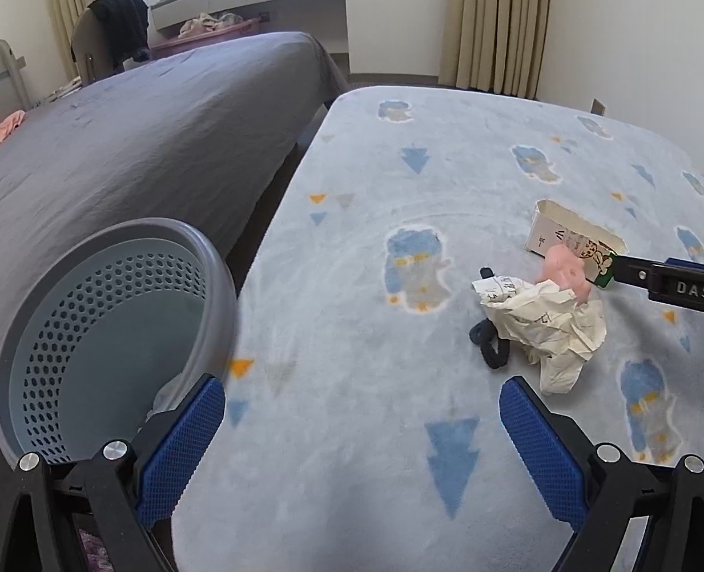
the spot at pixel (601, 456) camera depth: 5.9 centimetres.
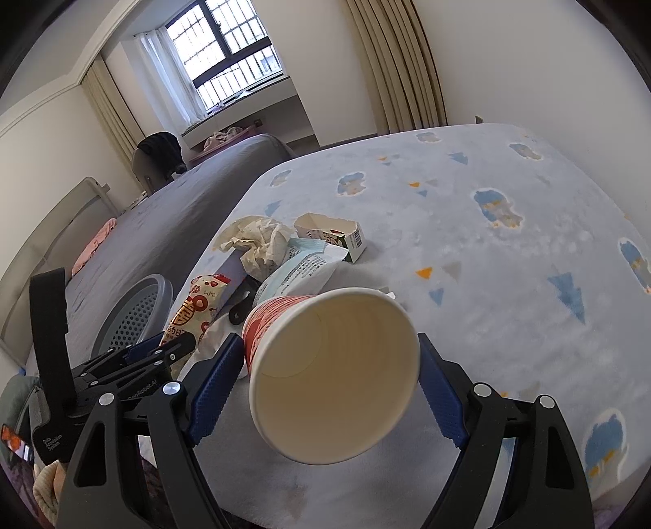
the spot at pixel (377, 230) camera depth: 28.6 centimetres.
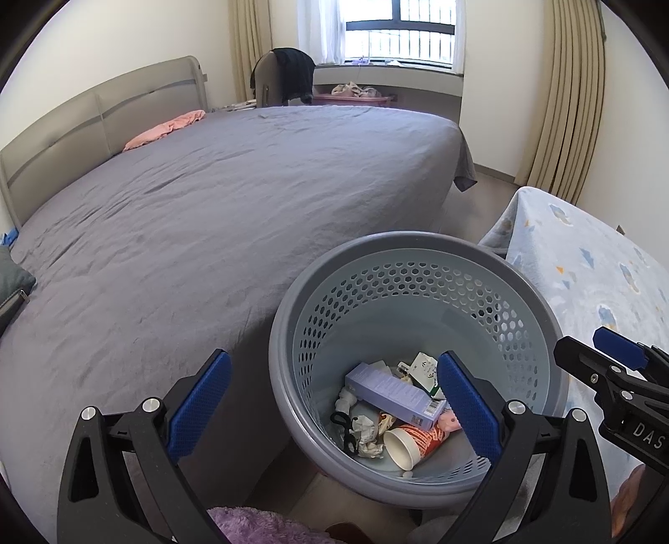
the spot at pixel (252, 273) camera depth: 23.9 centimetres.
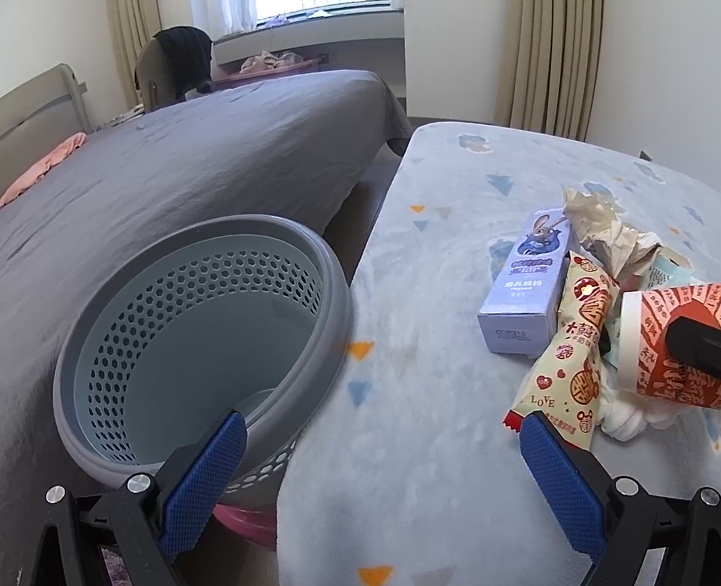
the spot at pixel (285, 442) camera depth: 16.7 centimetres.
